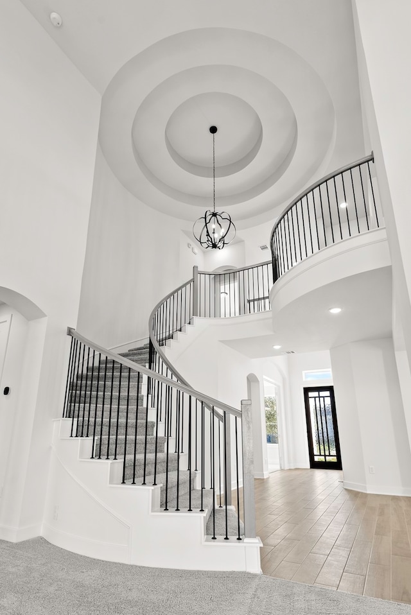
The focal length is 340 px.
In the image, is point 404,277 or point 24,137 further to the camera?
point 24,137

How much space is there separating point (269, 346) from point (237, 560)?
5053 mm

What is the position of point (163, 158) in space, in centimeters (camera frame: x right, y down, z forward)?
(-101, -356, 823)

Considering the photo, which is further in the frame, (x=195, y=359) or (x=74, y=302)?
(x=195, y=359)

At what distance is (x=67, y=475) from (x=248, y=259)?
7601 millimetres

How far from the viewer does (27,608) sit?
227cm

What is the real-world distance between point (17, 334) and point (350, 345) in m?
6.16

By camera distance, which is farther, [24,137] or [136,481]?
[24,137]

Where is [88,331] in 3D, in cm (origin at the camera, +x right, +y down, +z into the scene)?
(-224, 46, 660)

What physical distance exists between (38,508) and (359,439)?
226 inches

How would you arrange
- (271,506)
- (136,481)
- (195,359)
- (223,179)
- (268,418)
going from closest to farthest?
1. (136,481)
2. (271,506)
3. (195,359)
4. (223,179)
5. (268,418)

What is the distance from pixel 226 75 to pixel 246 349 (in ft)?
18.2

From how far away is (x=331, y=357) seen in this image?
7781mm

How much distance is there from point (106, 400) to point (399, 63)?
4874 mm

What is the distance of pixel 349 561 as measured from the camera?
10.1 feet

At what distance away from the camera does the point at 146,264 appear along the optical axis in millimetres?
8523

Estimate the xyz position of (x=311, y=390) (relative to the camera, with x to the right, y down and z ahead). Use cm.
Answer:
(330, 258, 1069)

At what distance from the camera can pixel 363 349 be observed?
707 centimetres

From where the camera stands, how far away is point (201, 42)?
580 centimetres

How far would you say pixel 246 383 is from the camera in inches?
324

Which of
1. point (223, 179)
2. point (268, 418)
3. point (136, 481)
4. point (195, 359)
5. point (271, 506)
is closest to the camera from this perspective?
point (136, 481)

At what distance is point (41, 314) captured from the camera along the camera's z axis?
4203 millimetres

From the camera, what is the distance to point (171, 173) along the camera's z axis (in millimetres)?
8656
